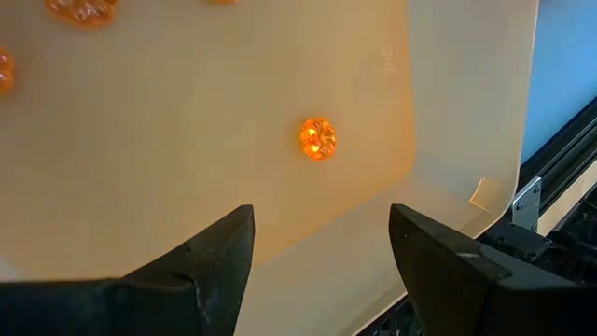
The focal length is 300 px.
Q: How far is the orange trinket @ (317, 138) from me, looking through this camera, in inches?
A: It's roughly 6.6 in from the lens.
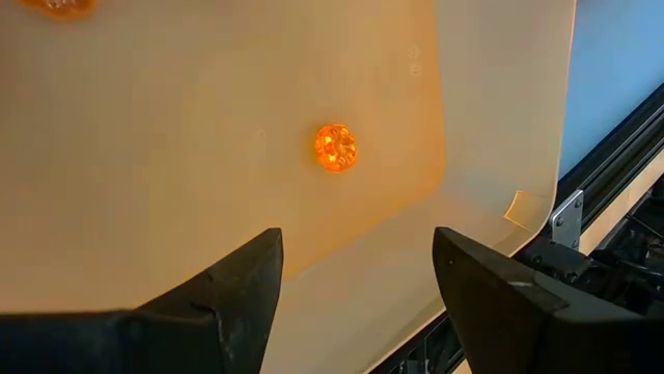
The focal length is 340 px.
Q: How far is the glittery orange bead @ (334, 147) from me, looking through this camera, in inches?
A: It's roughly 6.7 in from the lens.
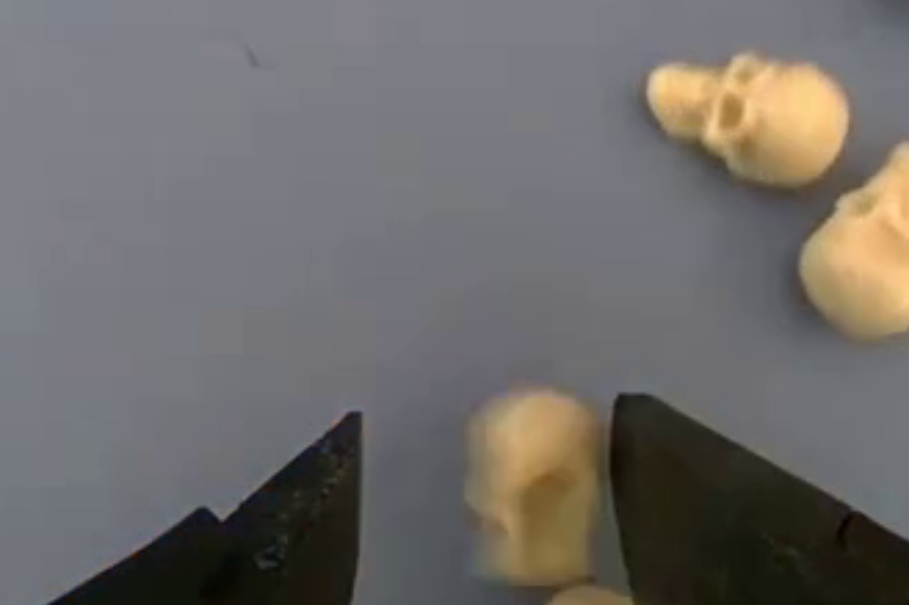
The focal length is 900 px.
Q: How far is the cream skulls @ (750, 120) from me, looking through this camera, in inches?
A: It's roughly 4.4 in from the lens.
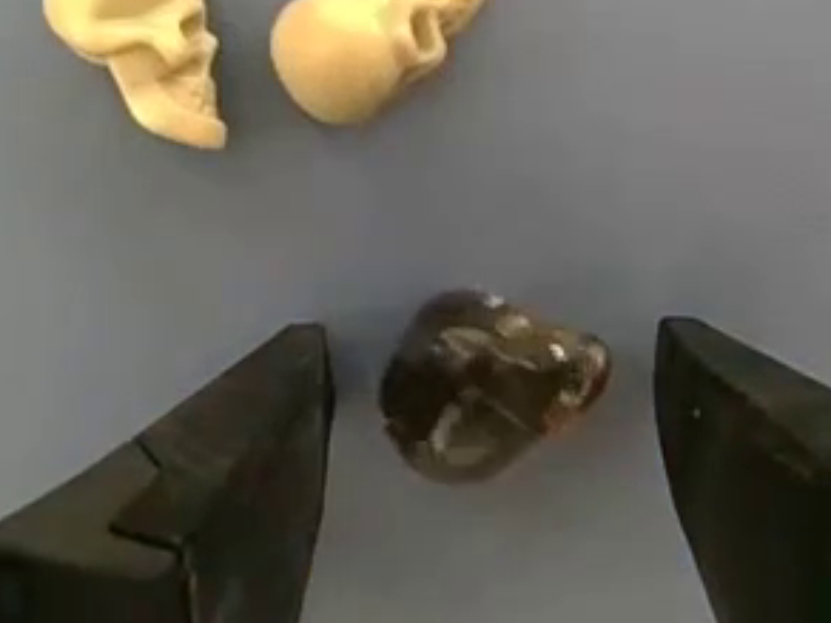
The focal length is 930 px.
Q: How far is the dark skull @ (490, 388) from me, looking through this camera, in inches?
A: It's roughly 3.9 in from the lens.
